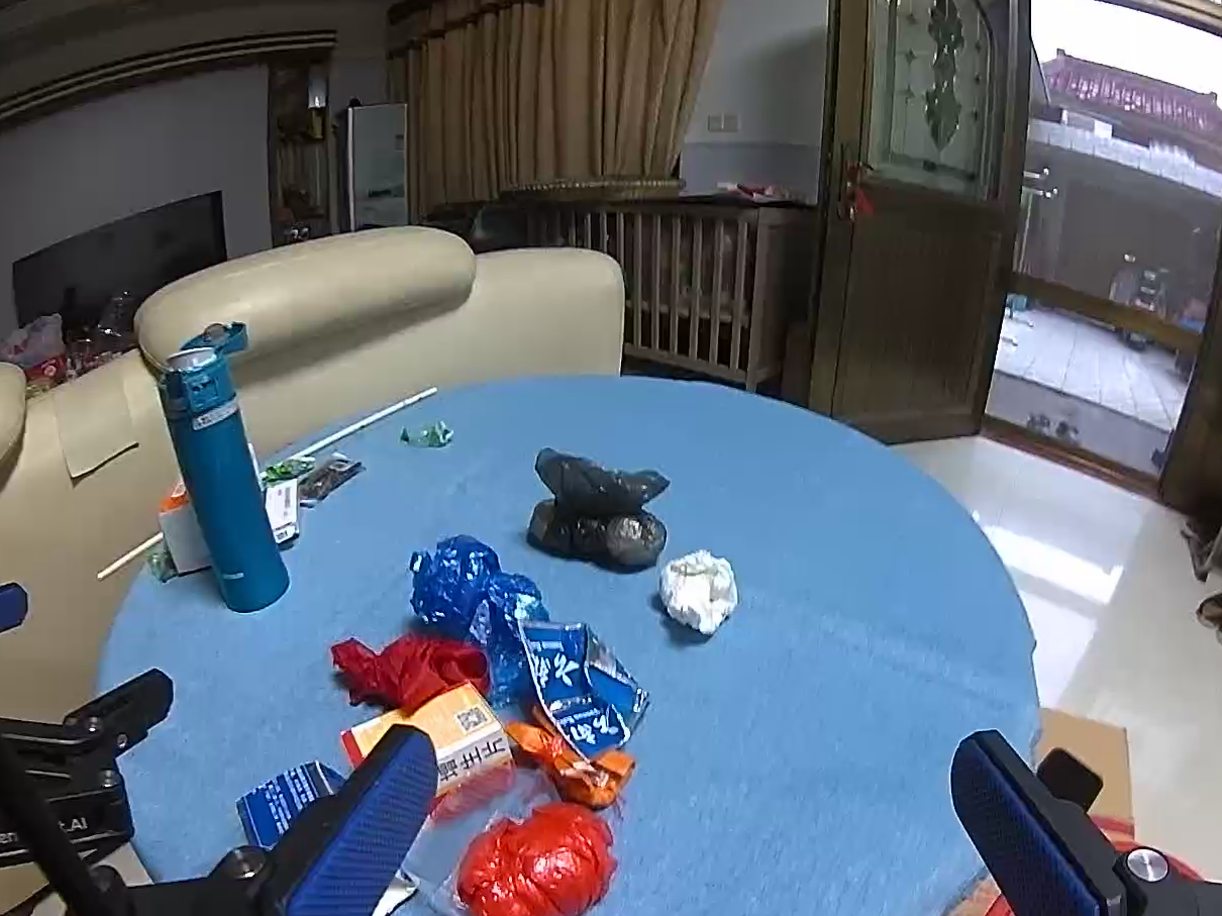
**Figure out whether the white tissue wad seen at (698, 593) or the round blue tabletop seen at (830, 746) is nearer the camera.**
round blue tabletop

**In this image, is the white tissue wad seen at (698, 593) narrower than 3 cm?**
no

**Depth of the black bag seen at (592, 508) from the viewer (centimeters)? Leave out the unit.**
48.0

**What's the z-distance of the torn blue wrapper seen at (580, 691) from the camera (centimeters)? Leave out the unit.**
34.6

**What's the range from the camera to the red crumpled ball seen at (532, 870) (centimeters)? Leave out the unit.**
23.7

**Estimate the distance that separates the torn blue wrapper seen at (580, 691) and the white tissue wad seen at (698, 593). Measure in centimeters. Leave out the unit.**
12.0

